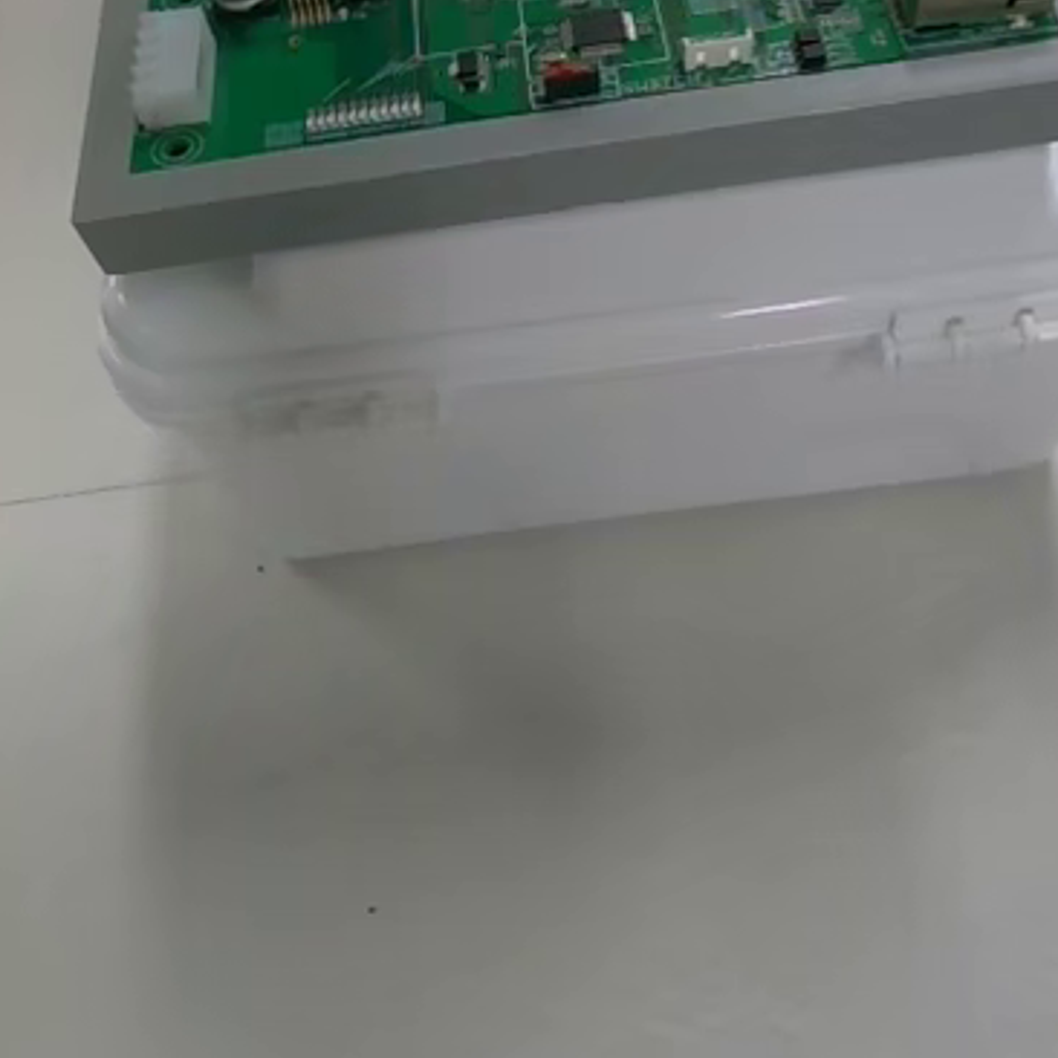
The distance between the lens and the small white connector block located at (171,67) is 208 millimeters.
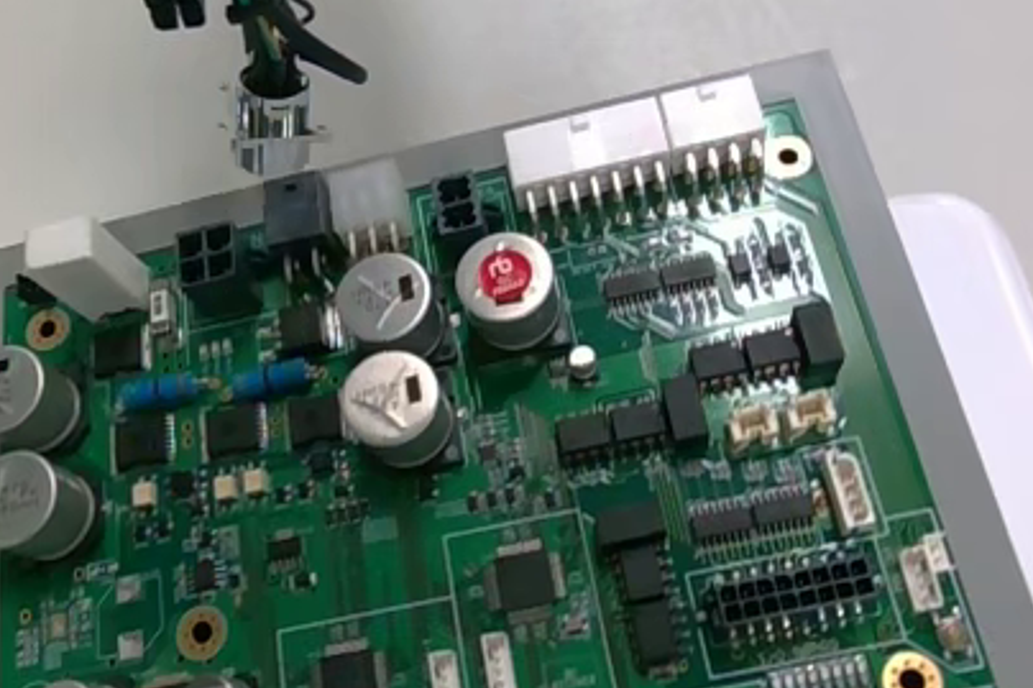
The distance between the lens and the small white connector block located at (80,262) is 185 millimeters.
